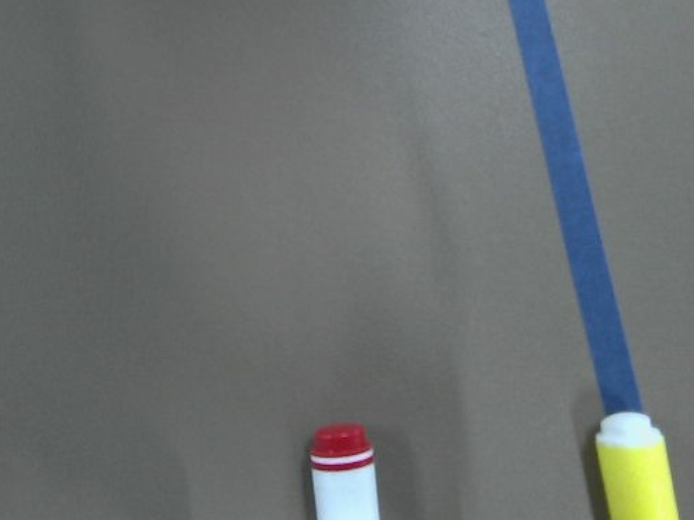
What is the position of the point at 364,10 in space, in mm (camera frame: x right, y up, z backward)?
(5, 69, -176)

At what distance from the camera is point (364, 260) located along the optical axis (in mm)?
172

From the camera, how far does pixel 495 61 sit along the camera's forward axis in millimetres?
176

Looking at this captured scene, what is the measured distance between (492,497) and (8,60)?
17.6cm

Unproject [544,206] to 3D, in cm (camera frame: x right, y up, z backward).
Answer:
(5.3, 1.4, -17.4)

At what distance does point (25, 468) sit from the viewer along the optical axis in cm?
16.8

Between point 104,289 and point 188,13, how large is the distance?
80 mm

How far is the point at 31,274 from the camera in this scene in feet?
0.558

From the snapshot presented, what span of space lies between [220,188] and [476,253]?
7.1 cm

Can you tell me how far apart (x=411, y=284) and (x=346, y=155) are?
39 millimetres

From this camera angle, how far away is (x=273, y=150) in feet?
0.568

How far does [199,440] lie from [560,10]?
0.498 ft

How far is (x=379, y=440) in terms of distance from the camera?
0.170 meters

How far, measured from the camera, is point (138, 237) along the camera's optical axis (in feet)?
0.562

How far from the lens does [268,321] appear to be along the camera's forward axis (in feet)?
0.561

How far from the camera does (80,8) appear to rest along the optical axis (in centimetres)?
17.4

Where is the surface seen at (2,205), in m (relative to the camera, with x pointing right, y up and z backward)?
(-0.094, 0.015, -0.171)
